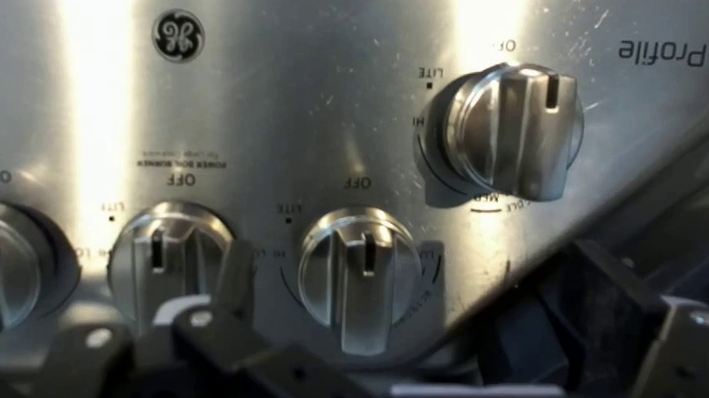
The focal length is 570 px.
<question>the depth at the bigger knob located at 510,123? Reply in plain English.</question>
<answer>Measured from the camera, the bigger knob located at 510,123 is 171 millimeters away.</answer>
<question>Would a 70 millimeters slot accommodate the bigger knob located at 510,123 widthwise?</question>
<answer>yes</answer>
